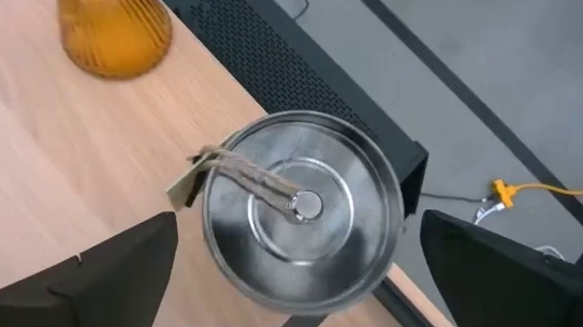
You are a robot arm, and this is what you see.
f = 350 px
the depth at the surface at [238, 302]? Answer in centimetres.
20.1
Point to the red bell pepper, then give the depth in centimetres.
No red bell pepper in this image
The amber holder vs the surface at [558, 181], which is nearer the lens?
amber holder
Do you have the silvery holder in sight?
Yes
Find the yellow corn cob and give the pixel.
Not in the image
